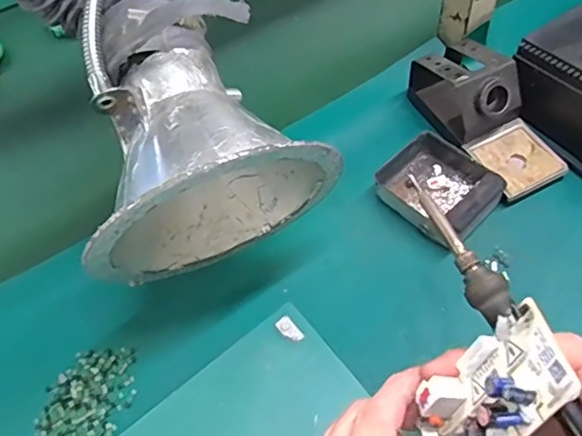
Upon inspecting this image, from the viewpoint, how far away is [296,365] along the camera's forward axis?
43.0 cm

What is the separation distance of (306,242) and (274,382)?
0.120m

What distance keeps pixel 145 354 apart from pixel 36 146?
0.292m

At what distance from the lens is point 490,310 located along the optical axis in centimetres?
29.4

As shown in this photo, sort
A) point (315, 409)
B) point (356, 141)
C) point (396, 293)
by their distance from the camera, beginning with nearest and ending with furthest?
point (315, 409), point (396, 293), point (356, 141)

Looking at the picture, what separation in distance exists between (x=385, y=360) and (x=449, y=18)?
1.162ft

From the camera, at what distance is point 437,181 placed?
49.1 centimetres

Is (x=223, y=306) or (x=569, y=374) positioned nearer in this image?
(x=569, y=374)

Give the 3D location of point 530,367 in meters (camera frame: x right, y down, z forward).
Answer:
(0.101, 0.061, 0.237)

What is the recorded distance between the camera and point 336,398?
41.4 cm

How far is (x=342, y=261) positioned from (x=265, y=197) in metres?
0.091

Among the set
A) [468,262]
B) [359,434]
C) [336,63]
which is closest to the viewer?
[359,434]

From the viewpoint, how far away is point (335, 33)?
2.200 ft

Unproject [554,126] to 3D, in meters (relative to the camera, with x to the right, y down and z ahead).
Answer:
(0.254, -0.088, 0.512)

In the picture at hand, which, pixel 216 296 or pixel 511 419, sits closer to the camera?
pixel 511 419

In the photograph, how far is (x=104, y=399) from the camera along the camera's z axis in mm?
436

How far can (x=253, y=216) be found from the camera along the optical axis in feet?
1.474

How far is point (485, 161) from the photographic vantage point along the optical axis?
0.500m

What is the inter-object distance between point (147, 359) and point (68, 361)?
0.061 m

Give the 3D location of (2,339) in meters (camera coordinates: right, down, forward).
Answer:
(-0.226, 0.092, 0.471)

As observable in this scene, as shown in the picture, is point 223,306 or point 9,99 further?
point 9,99

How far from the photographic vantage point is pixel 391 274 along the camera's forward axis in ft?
1.533

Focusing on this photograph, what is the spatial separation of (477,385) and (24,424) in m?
0.327
